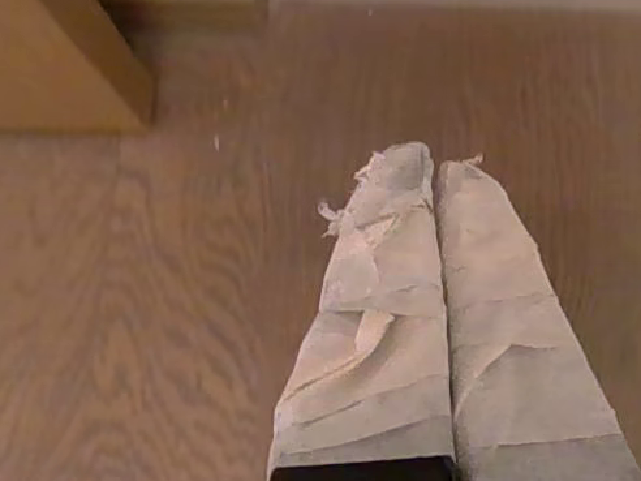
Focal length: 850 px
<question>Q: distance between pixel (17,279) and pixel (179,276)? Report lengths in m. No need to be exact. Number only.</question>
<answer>0.14</answer>
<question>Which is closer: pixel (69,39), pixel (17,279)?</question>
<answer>pixel (69,39)</answer>
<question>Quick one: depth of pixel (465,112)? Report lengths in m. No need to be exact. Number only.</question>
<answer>0.71</answer>
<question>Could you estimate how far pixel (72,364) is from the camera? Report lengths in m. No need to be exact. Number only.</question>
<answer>0.70</answer>
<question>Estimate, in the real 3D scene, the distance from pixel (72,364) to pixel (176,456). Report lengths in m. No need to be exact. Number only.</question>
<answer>0.11</answer>
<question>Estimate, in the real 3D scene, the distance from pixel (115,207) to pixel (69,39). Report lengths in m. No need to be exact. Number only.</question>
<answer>0.22</answer>
